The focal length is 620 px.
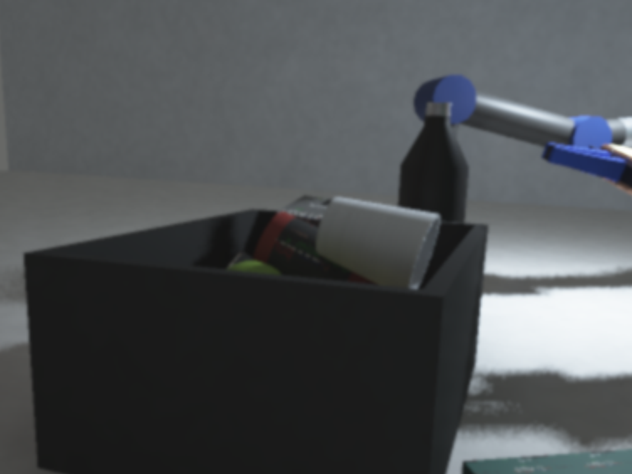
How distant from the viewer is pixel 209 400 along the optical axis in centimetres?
40.9

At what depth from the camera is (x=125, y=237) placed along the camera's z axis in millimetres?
536

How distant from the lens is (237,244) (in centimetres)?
75.1

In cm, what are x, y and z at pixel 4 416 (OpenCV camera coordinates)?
(-28.8, 16.6, 55.7)

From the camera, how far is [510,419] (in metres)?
0.59

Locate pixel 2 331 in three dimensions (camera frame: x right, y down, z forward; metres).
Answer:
(-0.416, 0.127, 0.808)

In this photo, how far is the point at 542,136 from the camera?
3.361ft

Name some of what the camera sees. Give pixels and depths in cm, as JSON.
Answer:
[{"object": "cup", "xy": [379, 241], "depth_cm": 53.2}]

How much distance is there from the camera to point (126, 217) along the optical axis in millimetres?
2123

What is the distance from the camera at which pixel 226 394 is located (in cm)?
40.4

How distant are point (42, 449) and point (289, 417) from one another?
8.35 inches

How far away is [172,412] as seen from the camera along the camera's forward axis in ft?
1.38
